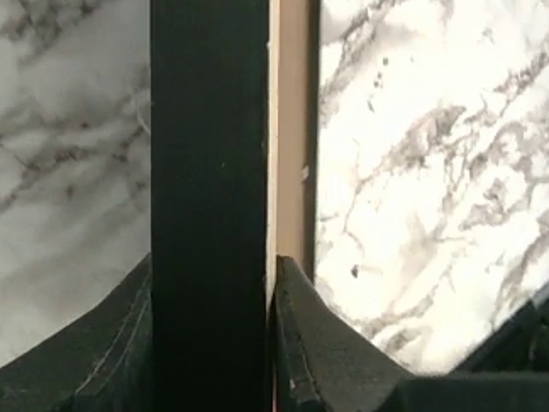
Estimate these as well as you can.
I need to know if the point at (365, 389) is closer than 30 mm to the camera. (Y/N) N
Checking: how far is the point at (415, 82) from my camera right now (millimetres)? 512 mm
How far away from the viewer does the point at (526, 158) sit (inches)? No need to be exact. 24 in
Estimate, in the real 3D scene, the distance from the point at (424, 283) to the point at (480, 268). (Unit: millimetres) 74 mm
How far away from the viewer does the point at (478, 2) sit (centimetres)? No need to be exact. 55 cm
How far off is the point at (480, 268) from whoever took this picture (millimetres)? 592 mm
